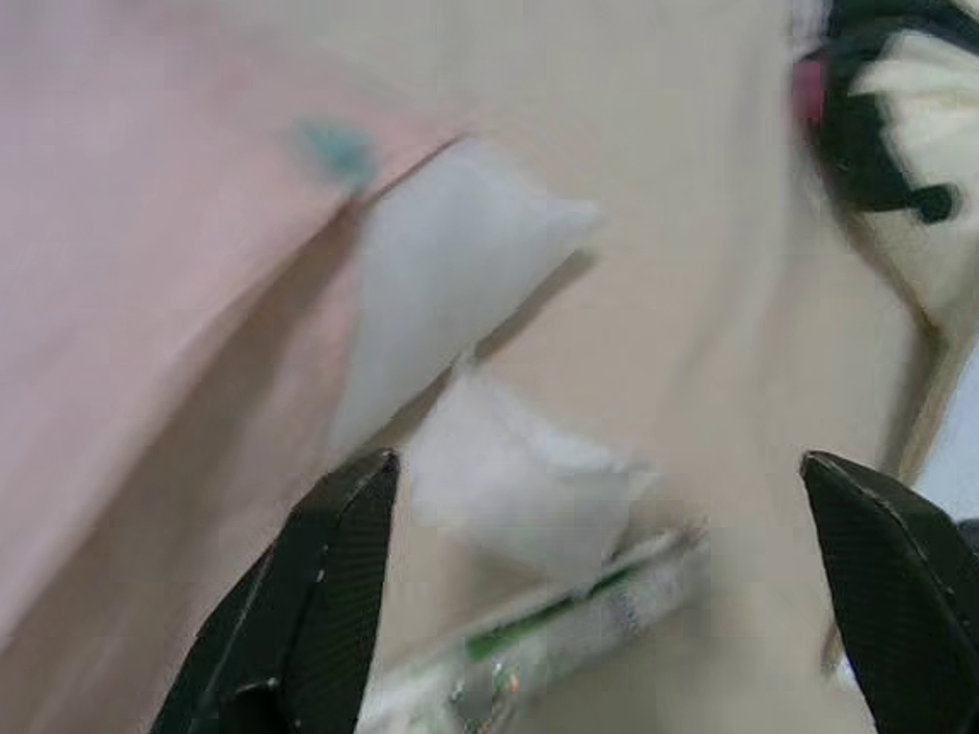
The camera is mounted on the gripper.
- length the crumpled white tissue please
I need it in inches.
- 3.8 inches
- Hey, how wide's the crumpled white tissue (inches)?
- 2.5 inches
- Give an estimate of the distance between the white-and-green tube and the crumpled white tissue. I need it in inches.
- 2.7 inches
